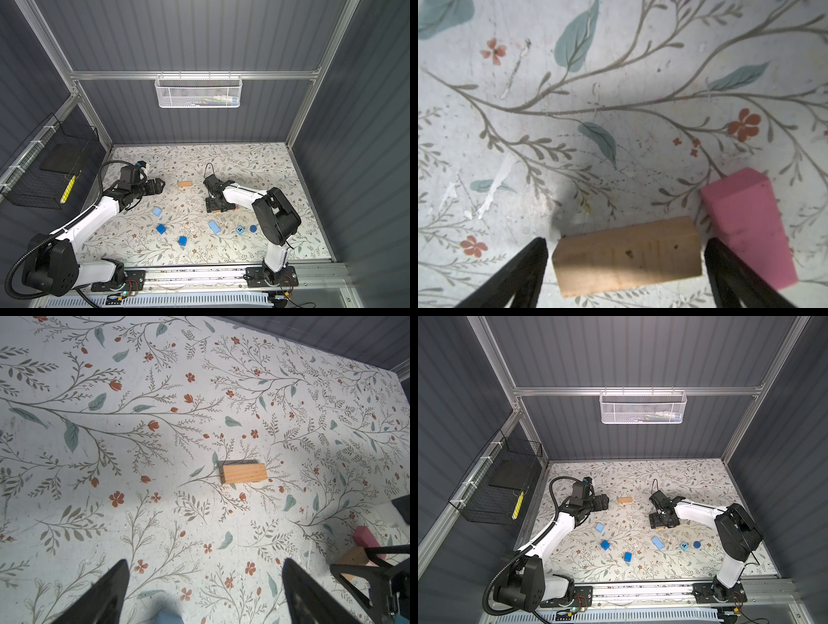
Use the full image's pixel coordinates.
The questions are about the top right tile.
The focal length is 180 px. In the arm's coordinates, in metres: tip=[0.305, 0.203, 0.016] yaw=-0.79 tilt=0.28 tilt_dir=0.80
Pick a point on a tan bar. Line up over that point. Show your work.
Tan bar: pixel (628, 255)
Spot straight below the gripper: (624, 247)
Error right in the image ≈ 0.002 m
Error up in the image ≈ 0.001 m
Image right, in the arm's axes = (cos(yaw), sin(yaw)) = (cos(-0.79), sin(-0.79)) = (0.704, -0.710)
Image up, in the arm's axes = (-sin(yaw), cos(yaw)) = (0.710, 0.704)
Move = error right × image right + error up × image up = 0.002 × (0.704, -0.710) + 0.001 × (0.710, 0.704) = (0.002, -0.001) m
New position = tip + move = (0.305, 0.203) + (0.002, -0.001) = (0.307, 0.202) m
Length of the move = √(0.002² + (-0.001)²) = 0.002 m
Lined up before moving (within 0.02 m)? 0.002 < 0.02, so yes
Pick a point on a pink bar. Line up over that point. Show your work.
Pink bar: pixel (748, 225)
Spot straight below the gripper: (624, 247)
Error right in the image ≈ 0.060 m
Error up in the image ≈ 0.017 m
Image right, in the arm's axes = (cos(yaw), sin(yaw)) = (cos(-0.79), sin(-0.79)) = (0.704, -0.710)
Image up, in the arm's axes = (-sin(yaw), cos(yaw)) = (0.710, 0.704)
Move = error right × image right + error up × image up = 0.060 × (0.704, -0.710) + 0.017 × (0.710, 0.704) = (0.054, -0.031) m
New position = tip + move = (0.305, 0.203) + (0.054, -0.031) = (0.359, 0.172) m
Length of the move = √(0.054² + (-0.031)²) = 0.062 m
Lined up before moving (within 0.02 m)? 0.062 ≥ 0.02, so no
